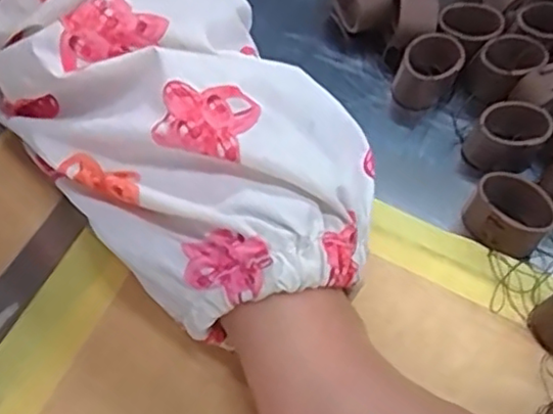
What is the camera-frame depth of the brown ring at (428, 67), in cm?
29.3
